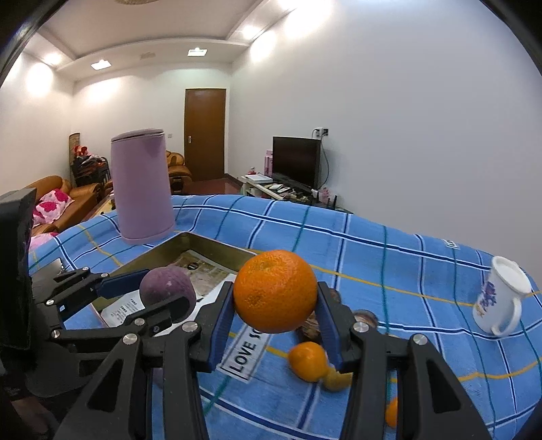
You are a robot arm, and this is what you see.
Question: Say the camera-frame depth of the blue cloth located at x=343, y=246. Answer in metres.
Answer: Approx. 0.342 m.

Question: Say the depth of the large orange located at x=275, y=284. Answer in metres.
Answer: Approx. 0.095 m.

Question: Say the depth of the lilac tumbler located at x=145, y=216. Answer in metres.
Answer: Approx. 0.357 m.

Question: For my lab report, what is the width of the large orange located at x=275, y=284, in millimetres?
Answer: Approx. 43 mm.

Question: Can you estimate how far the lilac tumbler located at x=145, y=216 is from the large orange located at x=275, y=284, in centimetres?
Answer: Approx. 37.0 cm.

